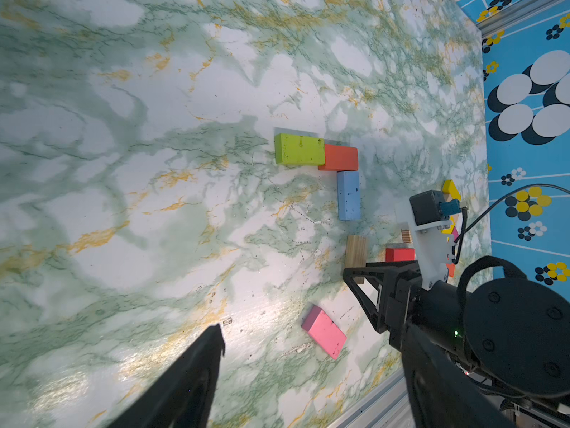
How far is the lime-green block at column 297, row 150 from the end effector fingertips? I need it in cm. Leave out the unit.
20
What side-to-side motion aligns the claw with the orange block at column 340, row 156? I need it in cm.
4 right
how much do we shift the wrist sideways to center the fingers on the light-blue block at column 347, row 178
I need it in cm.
5 right
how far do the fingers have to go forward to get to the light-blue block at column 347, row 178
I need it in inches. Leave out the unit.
9
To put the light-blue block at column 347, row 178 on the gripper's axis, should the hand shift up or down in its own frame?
down
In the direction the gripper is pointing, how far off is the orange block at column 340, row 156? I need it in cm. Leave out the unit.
24
